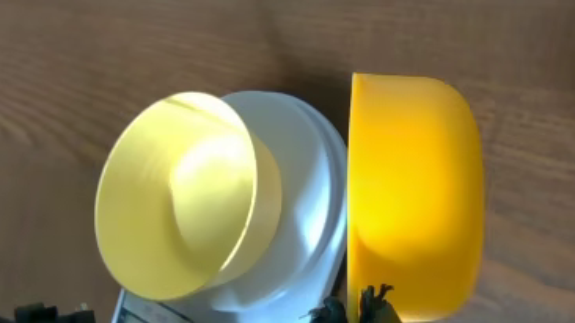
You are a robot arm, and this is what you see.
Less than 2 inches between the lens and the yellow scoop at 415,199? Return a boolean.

False

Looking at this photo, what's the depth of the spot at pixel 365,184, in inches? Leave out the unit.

4.2

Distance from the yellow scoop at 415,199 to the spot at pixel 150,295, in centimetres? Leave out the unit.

21.8

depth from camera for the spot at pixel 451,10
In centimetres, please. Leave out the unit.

32.3

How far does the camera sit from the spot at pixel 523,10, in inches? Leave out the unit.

11.7

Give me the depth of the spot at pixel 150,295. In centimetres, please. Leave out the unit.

28.7

